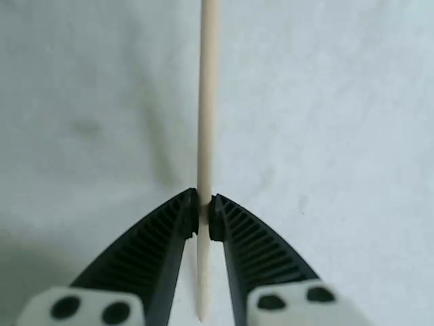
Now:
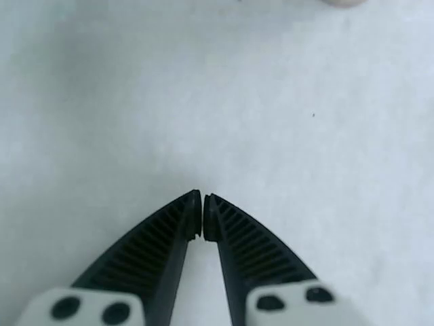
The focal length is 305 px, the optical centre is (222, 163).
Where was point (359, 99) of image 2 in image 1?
out of view
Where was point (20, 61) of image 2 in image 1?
out of view
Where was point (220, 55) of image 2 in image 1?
out of view
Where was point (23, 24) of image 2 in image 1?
out of view
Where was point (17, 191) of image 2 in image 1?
out of view
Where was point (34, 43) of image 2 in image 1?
out of view
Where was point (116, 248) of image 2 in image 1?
on the gripper
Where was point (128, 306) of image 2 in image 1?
on the gripper
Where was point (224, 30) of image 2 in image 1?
out of view
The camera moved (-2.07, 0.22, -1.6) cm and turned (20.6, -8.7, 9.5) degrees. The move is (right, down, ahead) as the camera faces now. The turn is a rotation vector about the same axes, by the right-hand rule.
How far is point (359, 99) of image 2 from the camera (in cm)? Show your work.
In image 1: out of view, so can't triangulate
Depth ≈ 15.6 cm
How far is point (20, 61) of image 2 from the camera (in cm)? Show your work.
In image 1: out of view, so can't triangulate
Depth ≈ 15.5 cm
